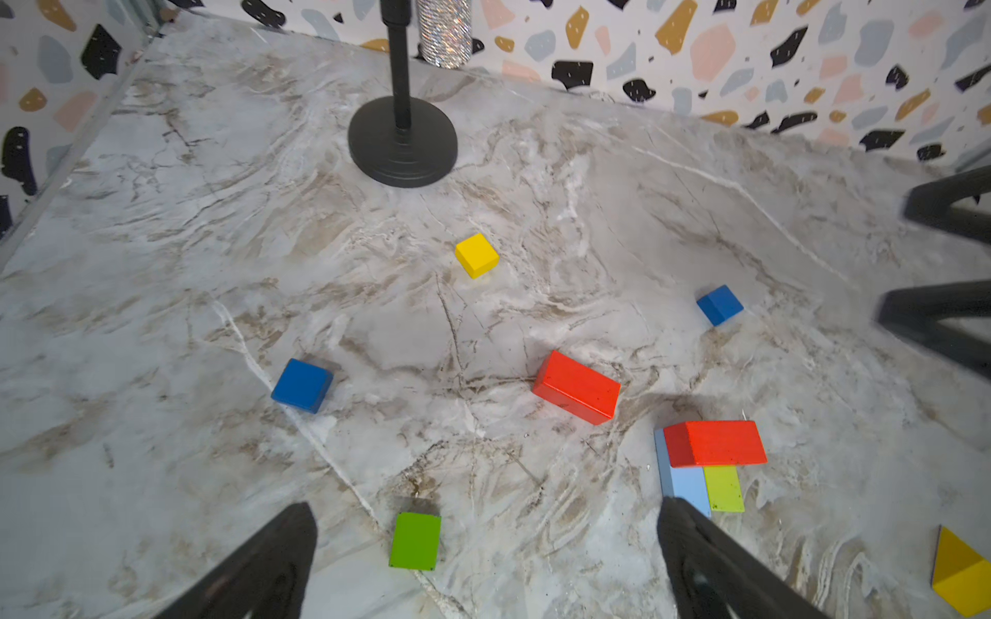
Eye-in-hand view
If a laser pointer's dot moved from the blue cube at (304, 381) to the red block at (569, 383) on a screen displaying this picture, would it travel right or left? Answer: right
If I widen the canvas only on the side opposite where the blue cube at (304, 381) lies relative to the gripper, do I extend the left or right edge? Answer: right
Should someone who says the red block at (569, 383) appears right of the gripper in the wrist camera view be corrected? Answer: no
Reading the photo as a north-up map, which of the blue cube at (304, 381) or the green block at (418, 527) would you reach first when walking in from its southern edge? Answer: the green block
When packing items in order from the camera's right side to its left side, would the gripper be packed after the green block at (418, 527)? Answer: no
